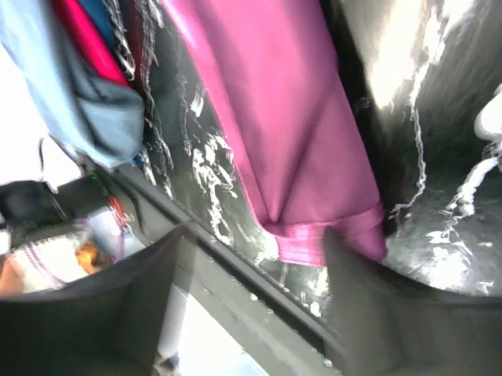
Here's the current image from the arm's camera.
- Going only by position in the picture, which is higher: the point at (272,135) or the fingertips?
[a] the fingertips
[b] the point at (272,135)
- b
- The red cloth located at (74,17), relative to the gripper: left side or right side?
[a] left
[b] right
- a
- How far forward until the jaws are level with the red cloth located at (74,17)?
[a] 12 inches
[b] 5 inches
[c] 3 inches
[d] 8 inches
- d
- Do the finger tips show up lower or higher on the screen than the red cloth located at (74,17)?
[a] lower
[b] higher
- a
